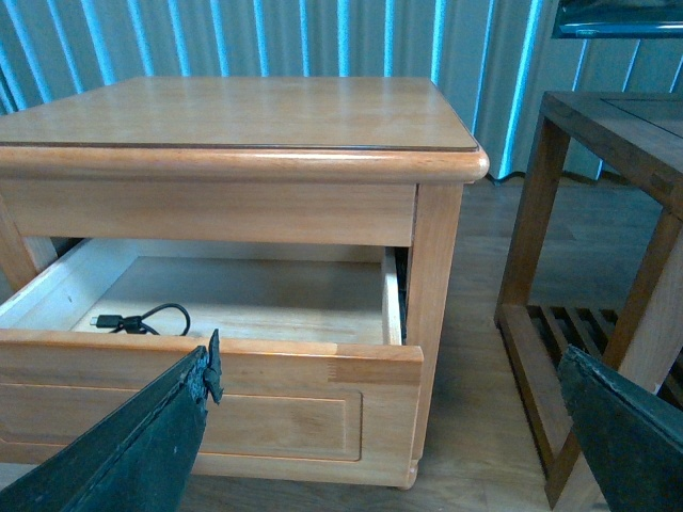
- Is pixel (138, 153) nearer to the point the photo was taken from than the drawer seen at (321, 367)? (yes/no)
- No.
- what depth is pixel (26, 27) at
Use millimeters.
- 1528 millimeters.
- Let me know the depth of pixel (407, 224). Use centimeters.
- 36.5 centimeters.
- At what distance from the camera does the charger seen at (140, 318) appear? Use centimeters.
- 44.2 centimeters.
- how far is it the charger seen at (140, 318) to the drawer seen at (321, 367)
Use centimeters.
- 25.8 centimeters.
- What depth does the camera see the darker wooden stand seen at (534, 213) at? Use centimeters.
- 74.9 centimeters.
